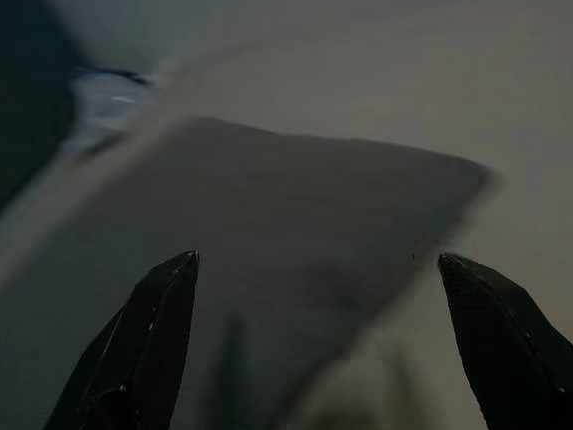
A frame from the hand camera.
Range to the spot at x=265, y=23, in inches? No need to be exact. 34 inches
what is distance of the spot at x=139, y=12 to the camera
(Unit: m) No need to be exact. 0.87 metres
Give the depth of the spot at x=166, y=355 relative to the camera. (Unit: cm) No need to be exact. 8 centimetres
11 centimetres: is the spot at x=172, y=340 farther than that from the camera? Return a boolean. false
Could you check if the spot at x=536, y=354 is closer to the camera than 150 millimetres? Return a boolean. true
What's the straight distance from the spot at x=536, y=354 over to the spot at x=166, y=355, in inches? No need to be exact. 3 inches
